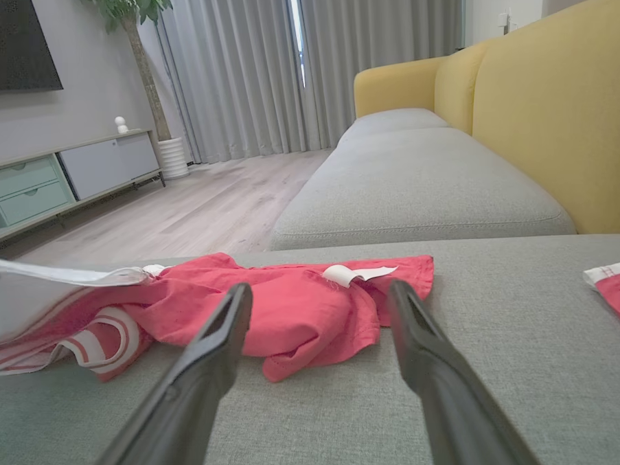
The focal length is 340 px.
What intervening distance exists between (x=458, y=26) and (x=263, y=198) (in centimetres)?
244.3

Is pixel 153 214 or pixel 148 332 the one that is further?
pixel 153 214

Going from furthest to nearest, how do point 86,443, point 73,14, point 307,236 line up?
point 73,14 > point 307,236 > point 86,443

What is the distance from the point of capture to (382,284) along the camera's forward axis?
0.848 feet

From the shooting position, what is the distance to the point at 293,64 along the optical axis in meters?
3.484

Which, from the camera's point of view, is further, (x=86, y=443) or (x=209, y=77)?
(x=209, y=77)

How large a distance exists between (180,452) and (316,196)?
705mm

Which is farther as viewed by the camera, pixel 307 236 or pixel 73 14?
pixel 73 14

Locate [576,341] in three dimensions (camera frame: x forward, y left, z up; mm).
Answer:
(225, -188, -76)

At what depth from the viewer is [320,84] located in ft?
11.484

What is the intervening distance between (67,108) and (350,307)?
3.098 meters

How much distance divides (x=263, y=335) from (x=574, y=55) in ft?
2.440

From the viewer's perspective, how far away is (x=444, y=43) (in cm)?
315.4

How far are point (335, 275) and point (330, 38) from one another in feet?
11.776

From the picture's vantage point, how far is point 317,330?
0.215 metres

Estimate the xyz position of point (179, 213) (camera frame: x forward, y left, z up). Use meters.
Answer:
(2.164, 0.824, 0.115)

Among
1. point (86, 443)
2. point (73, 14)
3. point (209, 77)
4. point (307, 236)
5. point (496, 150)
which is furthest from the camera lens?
point (209, 77)

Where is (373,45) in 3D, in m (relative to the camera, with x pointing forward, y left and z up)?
(3.279, -0.594, 1.730)

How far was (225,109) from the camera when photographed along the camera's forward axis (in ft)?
12.409

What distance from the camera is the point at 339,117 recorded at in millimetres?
3568

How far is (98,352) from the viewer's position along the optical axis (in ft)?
0.827

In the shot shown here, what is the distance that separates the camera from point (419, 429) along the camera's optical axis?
0.599 feet

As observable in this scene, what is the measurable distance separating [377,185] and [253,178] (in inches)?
88.24
